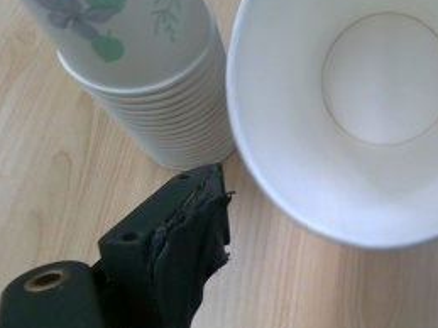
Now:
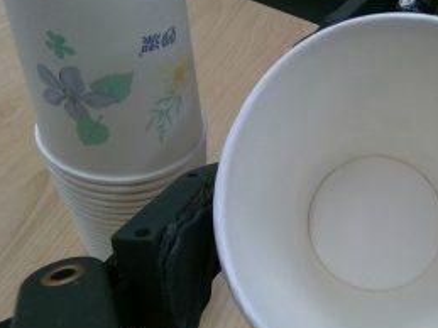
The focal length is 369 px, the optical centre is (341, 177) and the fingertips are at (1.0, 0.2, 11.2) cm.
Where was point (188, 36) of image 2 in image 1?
out of view
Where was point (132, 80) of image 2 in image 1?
out of view
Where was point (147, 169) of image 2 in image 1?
[173, 72]
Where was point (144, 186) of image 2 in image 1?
[175, 89]
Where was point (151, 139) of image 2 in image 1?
[164, 42]
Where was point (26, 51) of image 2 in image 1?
out of view
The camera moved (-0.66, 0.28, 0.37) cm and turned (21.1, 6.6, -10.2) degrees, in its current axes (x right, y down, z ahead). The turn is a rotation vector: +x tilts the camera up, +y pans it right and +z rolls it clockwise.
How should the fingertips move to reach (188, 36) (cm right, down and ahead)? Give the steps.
In image 1: out of view, so can't triangulate
Depth by eye: about 14.3 cm
Right of the camera = (x - centre x) * depth / focal length = (188 - 341) * 14.3 / 369 = -5.9 cm
Down from the camera = (y - centre y) * depth / focal length = (36 - 177) * 14.3 / 369 = -5.5 cm
From the fingertips = (right, down, depth) - fingertips = (-5.9, -5.5, 14.3) - (1.0, 0.2, 11.2) = (-6.9, -5.7, 3.1) cm
If I closed now, would that point be between the fingertips? no
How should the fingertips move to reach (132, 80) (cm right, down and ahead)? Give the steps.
In image 1: out of view, so can't triangulate
Depth by eye: about 12.9 cm
Right of the camera = (x - centre x) * depth / focal length = (132 - 341) * 12.9 / 369 = -7.3 cm
Down from the camera = (y - centre y) * depth / focal length = (80 - 177) * 12.9 / 369 = -3.4 cm
From the fingertips = (right, down, depth) - fingertips = (-7.3, -3.4, 12.9) - (1.0, 0.2, 11.2) = (-8.3, -3.6, 1.7) cm
If I closed now, would that point be between the fingertips? no
